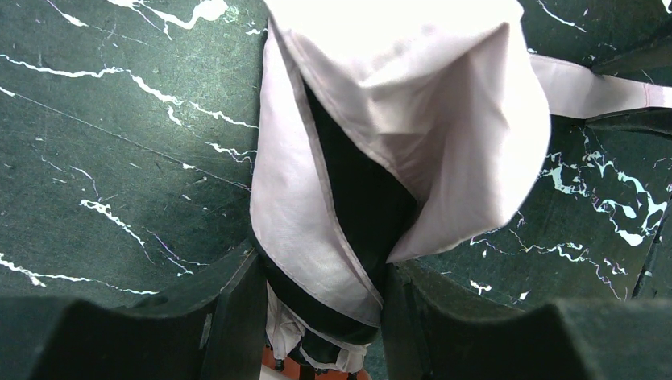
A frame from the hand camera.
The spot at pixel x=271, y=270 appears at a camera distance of 120 millimeters.
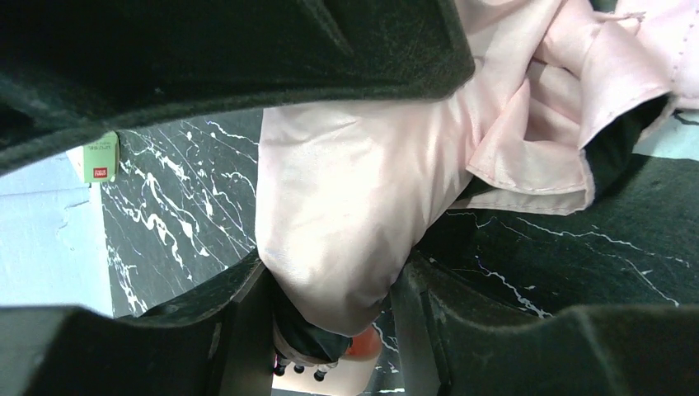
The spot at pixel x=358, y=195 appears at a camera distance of 97 millimeters.
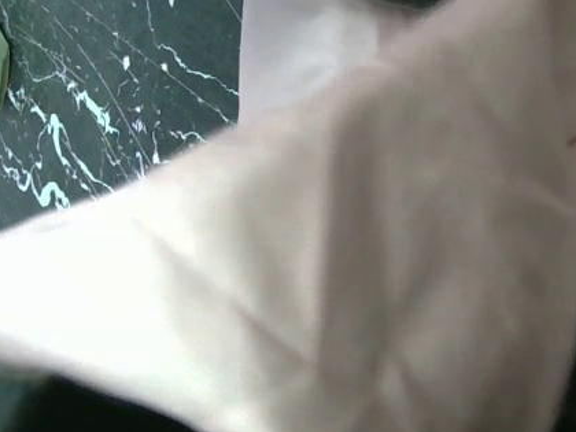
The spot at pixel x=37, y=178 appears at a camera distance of 398 millimeters.
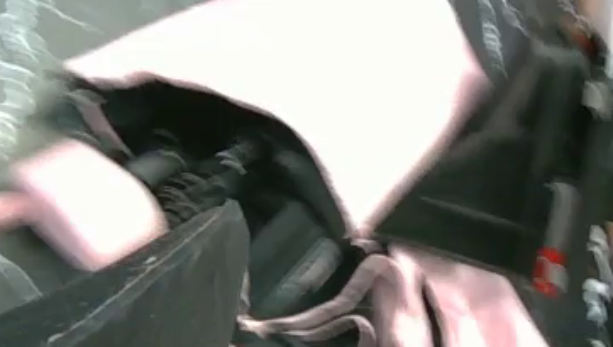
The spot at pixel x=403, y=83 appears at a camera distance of 280 millimeters.
